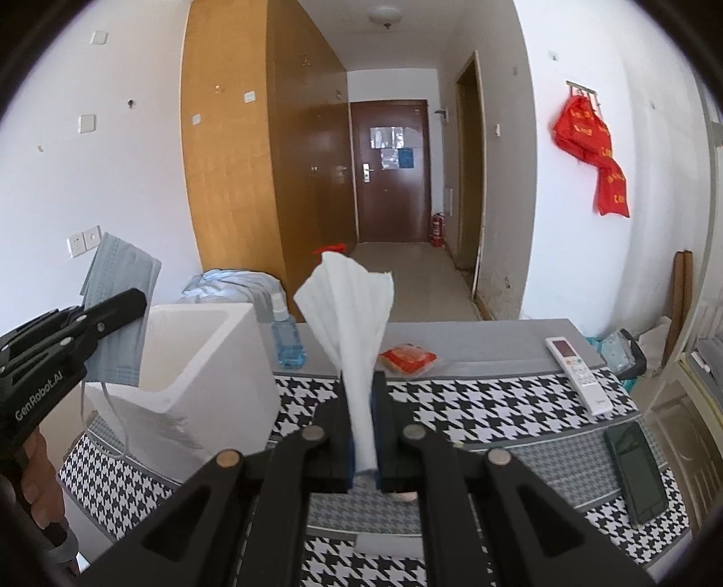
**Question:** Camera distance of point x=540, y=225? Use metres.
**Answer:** ~1.049 metres

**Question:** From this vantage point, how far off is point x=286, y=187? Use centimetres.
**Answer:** ~138.6 centimetres

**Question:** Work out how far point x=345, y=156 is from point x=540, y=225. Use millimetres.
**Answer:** ~2494 millimetres

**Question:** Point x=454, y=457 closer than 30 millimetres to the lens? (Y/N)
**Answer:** N

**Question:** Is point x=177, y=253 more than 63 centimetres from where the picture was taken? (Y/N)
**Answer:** Y

